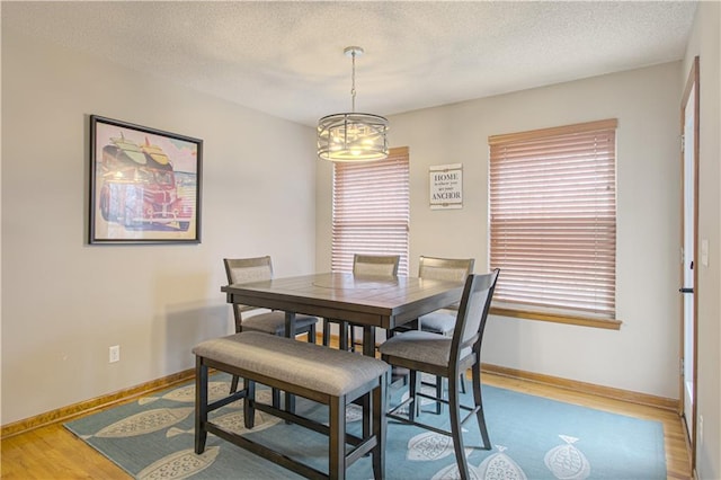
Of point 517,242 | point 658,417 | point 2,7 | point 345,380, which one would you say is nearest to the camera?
point 345,380

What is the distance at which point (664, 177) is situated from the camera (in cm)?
292

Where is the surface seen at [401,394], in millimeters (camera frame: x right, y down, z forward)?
(317, 1195, 3148)

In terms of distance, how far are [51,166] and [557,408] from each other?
12.5ft

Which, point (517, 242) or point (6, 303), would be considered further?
point (517, 242)

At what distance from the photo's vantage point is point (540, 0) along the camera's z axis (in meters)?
2.16

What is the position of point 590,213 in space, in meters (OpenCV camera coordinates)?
(1.81, -0.21, 3.21)

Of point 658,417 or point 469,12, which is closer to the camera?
point 469,12

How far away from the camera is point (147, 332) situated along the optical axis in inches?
126

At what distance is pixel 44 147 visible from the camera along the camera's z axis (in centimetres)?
264

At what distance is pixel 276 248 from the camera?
14.3ft

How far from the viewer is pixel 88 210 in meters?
2.83

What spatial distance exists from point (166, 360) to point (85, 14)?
2.48 meters

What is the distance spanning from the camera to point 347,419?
2.72m

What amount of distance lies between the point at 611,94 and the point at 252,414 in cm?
345

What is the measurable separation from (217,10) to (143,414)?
8.51 ft

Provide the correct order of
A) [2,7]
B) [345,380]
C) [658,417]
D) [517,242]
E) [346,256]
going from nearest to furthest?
[345,380] → [2,7] → [658,417] → [517,242] → [346,256]

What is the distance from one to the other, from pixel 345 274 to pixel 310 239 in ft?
4.74

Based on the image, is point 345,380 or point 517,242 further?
point 517,242

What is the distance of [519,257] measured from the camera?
3.55 m

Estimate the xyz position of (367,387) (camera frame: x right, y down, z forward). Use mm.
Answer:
(34, 686, 1905)

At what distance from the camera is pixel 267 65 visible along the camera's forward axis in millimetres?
2996

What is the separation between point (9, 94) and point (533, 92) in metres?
3.74
